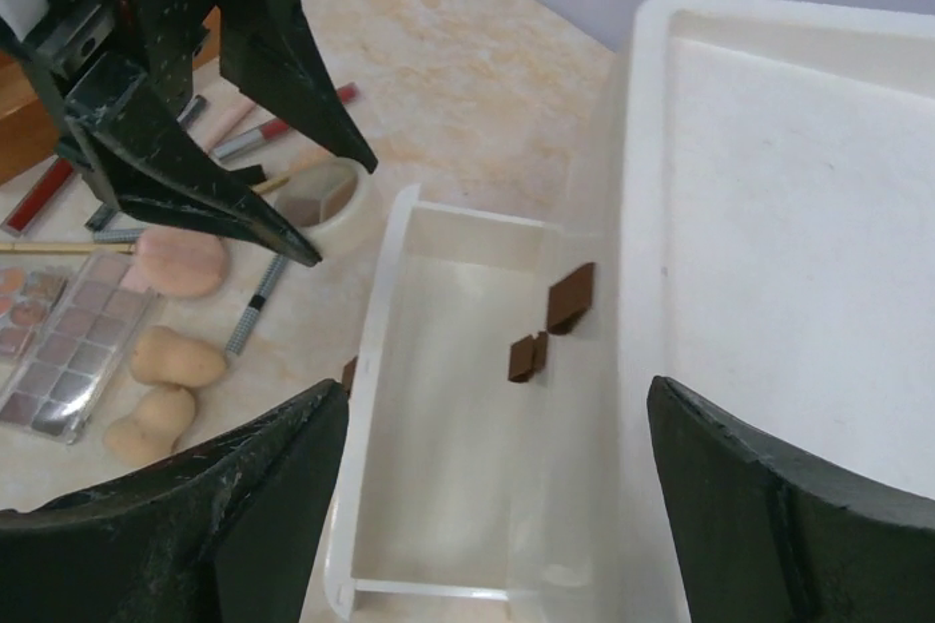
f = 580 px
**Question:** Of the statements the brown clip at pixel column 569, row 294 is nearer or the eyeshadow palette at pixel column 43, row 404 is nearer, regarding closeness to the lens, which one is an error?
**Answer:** the eyeshadow palette is nearer

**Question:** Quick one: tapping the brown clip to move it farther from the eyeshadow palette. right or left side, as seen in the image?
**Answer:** left

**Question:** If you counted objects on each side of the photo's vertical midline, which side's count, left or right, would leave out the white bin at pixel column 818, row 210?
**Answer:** left

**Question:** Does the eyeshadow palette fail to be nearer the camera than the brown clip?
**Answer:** yes

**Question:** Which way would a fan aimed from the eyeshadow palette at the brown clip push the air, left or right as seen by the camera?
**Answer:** right

